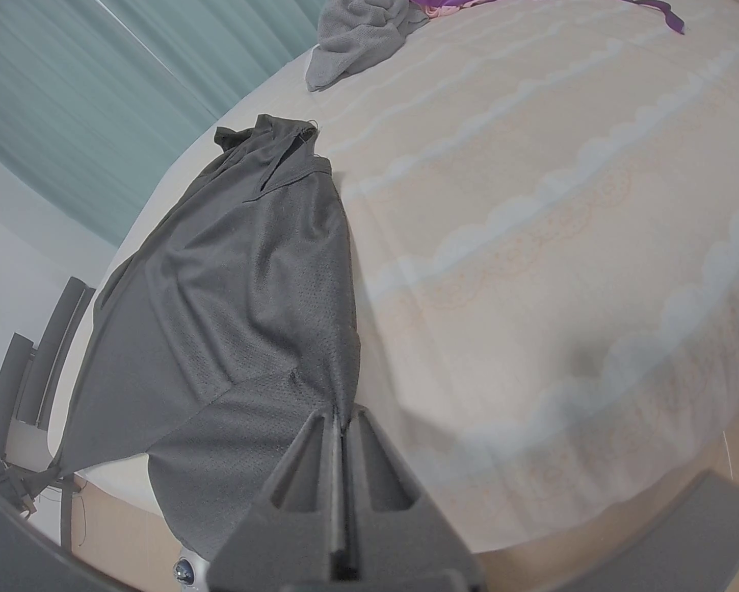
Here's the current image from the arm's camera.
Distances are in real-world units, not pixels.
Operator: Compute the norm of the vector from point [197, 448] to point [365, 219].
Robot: The distance from point [197, 448] to point [365, 219] is 16.6 cm.
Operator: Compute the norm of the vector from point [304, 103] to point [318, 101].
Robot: The distance from point [304, 103] to point [318, 101] is 5.0 cm.
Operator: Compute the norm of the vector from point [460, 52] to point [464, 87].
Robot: The distance from point [460, 52] to point [464, 87] is 8.9 cm.
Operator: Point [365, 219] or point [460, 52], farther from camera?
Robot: Of the pair point [365, 219] and point [460, 52], the one farther out is point [460, 52].
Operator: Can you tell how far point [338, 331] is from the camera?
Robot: The camera is separated from point [338, 331] by 10.7 cm.
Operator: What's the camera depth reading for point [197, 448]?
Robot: The distance from the camera to point [197, 448] is 11.9 cm.
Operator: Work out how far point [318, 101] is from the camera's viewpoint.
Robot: Point [318, 101] appears at a camera distance of 30.9 cm.
